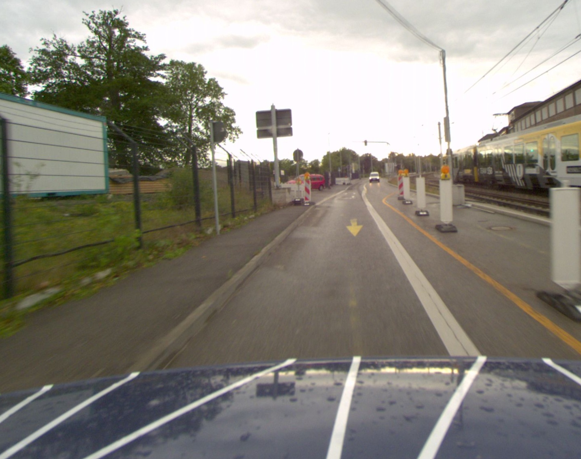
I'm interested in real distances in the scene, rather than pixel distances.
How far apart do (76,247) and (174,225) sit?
306 centimetres

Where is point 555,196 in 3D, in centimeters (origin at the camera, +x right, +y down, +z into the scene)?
(1353, -153, 1677)

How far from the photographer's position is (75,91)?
50770 millimetres

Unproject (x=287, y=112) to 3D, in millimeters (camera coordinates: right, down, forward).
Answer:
(-44, -6111, 19053)

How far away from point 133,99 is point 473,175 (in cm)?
4670

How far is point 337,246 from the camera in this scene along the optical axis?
8.53 metres

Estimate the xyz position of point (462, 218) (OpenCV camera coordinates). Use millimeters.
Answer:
(5694, -308, 11431)

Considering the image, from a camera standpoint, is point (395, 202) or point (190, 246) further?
point (395, 202)

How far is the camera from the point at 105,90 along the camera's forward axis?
4602cm

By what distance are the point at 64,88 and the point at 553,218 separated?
195 feet

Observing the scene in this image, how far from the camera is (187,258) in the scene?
8.03 meters

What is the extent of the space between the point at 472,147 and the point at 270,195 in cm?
2102

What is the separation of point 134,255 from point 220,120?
5523 cm

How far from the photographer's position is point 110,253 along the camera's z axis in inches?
279

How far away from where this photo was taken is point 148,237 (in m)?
8.77

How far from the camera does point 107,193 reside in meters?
14.8

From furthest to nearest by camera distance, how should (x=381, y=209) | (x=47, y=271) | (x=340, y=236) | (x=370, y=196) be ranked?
1. (x=370, y=196)
2. (x=381, y=209)
3. (x=340, y=236)
4. (x=47, y=271)

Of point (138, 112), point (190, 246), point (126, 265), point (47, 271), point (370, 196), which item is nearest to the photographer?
point (47, 271)

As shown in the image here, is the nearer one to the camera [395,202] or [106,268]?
[106,268]

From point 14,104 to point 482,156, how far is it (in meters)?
27.8

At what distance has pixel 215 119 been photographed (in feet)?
205

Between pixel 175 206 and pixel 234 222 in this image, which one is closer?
pixel 234 222

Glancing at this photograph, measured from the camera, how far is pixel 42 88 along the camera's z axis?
51.8 metres
